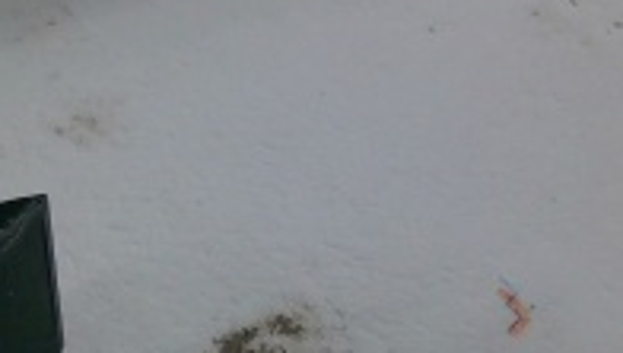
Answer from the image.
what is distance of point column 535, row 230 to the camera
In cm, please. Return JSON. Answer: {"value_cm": 16.6}
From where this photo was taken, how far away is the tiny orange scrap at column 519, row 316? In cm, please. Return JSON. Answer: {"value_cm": 15.0}
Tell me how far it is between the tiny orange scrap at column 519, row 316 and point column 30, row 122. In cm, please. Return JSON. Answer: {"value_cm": 12.3}
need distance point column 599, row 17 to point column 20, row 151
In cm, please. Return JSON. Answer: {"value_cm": 18.0}
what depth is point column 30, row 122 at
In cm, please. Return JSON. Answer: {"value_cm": 16.6}
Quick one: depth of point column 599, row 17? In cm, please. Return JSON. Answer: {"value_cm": 22.6}
